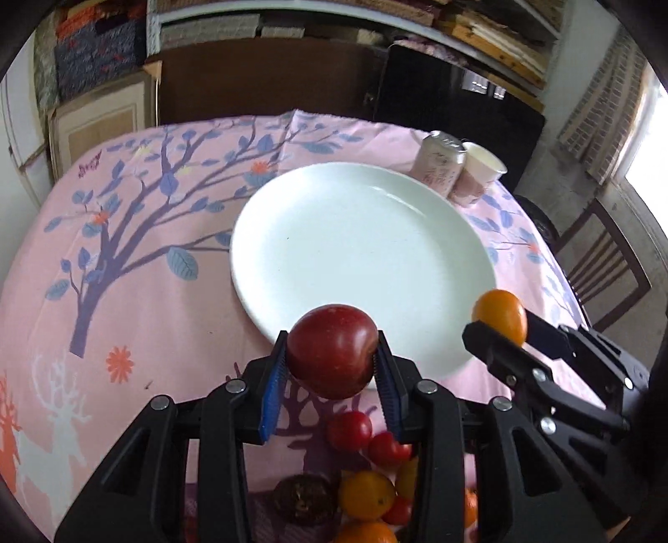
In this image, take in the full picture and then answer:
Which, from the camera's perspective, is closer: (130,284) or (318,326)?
(318,326)

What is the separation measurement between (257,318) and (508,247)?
0.342 meters

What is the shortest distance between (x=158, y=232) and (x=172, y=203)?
0.161 feet

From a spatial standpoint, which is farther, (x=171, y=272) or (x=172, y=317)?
(x=171, y=272)

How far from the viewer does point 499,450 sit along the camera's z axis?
46 mm

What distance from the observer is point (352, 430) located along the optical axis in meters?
0.140

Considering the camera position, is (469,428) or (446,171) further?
(446,171)

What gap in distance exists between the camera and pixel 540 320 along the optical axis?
11.3 centimetres

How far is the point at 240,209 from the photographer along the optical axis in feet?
0.881

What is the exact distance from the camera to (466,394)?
0.616 feet

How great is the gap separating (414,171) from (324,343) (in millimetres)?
312

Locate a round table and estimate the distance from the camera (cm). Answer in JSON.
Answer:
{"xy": [138, 293], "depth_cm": 18.8}

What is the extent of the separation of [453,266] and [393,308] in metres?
0.096

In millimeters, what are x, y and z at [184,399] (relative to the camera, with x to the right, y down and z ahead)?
(-107, 91, 151)

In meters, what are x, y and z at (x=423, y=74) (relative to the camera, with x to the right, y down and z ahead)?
(0.356, -0.769, 0.711)

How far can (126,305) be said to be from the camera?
7.01 inches

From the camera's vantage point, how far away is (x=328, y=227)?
0.263 m

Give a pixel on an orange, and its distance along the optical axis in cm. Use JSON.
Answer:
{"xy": [500, 315], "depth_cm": 11.2}

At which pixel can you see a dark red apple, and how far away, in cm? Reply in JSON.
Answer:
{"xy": [332, 351], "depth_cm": 9.1}

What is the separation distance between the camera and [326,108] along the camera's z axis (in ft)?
2.909

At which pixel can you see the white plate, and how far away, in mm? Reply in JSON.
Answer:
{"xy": [292, 259], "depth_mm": 233}
